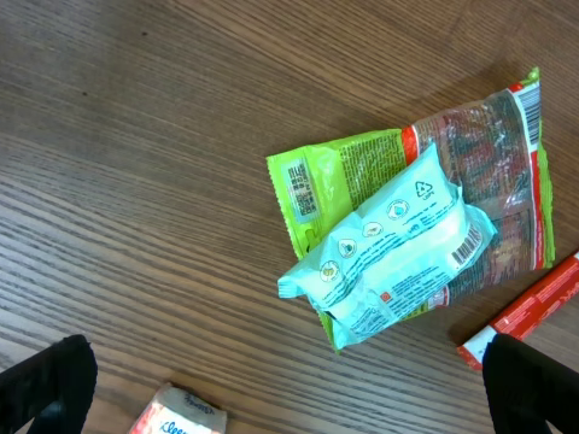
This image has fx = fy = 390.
camera depth of pixel <273, 89> = 22.9 cm
sensor-to-pixel <480, 194> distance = 24.4 cm
pixel <525, 176> depth value = 24.1 cm
pixel <111, 321> depth value = 25.1 cm
pixel <421, 150> observed depth = 23.3 cm
camera-to-pixel <506, 84> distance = 25.2 cm
